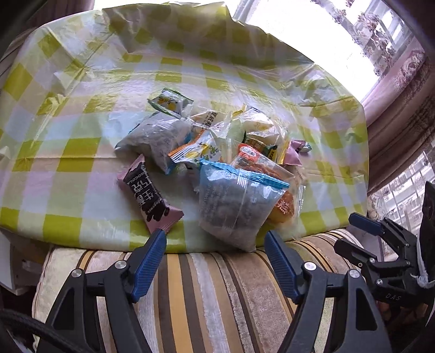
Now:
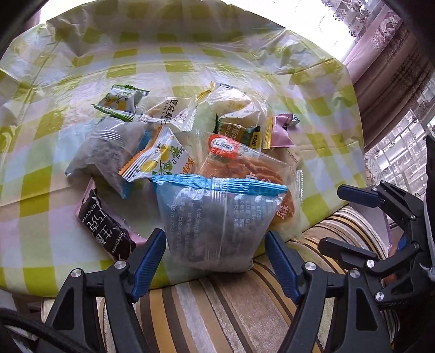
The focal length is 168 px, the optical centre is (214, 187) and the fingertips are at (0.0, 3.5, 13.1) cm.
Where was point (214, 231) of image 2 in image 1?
[234, 204]
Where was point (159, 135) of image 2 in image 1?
[201, 135]
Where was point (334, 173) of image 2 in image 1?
[336, 199]
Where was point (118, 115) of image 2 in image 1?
[169, 113]
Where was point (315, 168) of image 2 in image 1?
[318, 190]
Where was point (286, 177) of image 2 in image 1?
[292, 189]
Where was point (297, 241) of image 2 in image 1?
[295, 242]
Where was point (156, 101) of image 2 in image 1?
[199, 110]
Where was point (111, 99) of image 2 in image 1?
[163, 99]
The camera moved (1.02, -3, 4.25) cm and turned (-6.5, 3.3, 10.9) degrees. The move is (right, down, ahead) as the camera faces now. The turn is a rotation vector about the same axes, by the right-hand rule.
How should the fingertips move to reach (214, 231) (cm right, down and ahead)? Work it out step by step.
In image 1: (234, 204)
Lens distortion: small
Without the rotation = (234, 204) rotated by (6.5, -3.3, -10.9) degrees = (225, 182)
Shift in y = 182 - 231 = -49 px
Pixels from centre = 182 - 187 = -5 px
Depth = (focal length * move down - pixels from centre * move ahead) / shift = (168 * (-3) - (-5) * 4.25) / (-49) = (-504 - (-21.25)) / (-49) = -482.75 / (-49) = 9.9 cm
Right of the camera = (x - centre x) * depth / focal length = (214 - 214) * 9.9 / 168 = 0.0 cm
Down from the camera = (y - centre y) * depth / focal length = (231 - 187) * 9.9 / 168 = 2.6 cm
Offset = (right, down, depth) - fingertips = (0.0, 2.6, 9.9) - (0.0, 3.5, 13.1) = (0.0, -0.9, -3.2) cm
Is that point where the fingertips would close? maybe
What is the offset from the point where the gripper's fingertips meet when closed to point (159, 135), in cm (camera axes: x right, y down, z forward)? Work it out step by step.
In image 1: (201, 135)
Lens distortion: too large to triangulate
Depth ≈ 14.1 cm
Right of the camera ≈ -5.0 cm
Down from the camera ≈ -4.8 cm
Offset = (right, down, depth) - fingertips = (-5.0, -4.8, 14.1) - (0.0, 3.5, 13.1) = (-5.0, -8.3, 1.0) cm
Is that point where the fingertips would close? no
